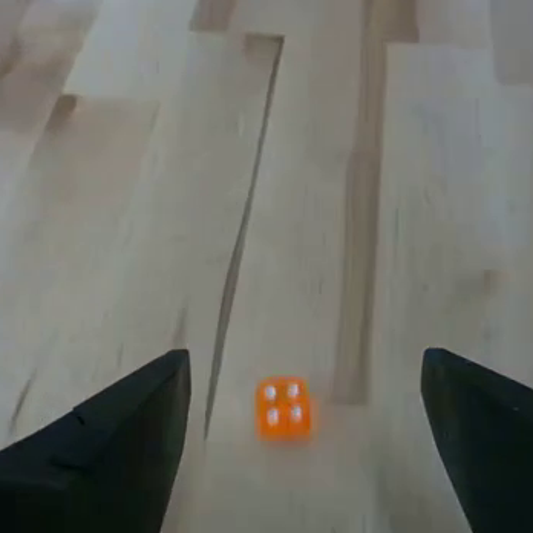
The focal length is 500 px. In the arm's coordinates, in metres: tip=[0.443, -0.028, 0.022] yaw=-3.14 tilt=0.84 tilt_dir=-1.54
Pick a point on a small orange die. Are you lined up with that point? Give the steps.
Small orange die: pixel (282, 398)
Spot straight below the gripper: (305, 400)
Gap right in the picture: about -0.006 m
Gap up in the picture: about 0.001 m
Picture right, in the arm's axes = (cos(yaw), sin(yaw)) = (cos(-3.14), sin(-3.14)) = (-1.000, -0.002)
Picture up, in the arm's axes = (-sin(yaw), cos(yaw)) = (0.002, -1.000)
Move = gap right * picture right + gap up * picture up = -0.006 * (-1.000, -0.002) + 0.001 * (0.002, -1.000) = (0.006, -0.001) m
Goal = tip + move = (0.443, -0.028) + (0.006, -0.001) = (0.449, -0.029) m
Distance to move = sqrt(0.006^2 + (-0.001)^2) = 0.006 m
Lined up (within 0.02 m)? 0.006 < 0.02, so yes
